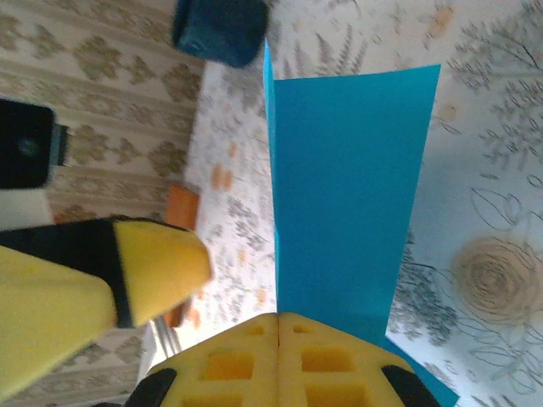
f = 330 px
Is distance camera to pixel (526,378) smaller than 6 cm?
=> Nope.
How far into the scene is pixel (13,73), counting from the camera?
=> 48.8 cm.
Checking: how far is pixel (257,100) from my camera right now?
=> 37.3 cm.
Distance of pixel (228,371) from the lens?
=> 7.2 cm.
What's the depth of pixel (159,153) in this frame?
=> 62.1 cm.
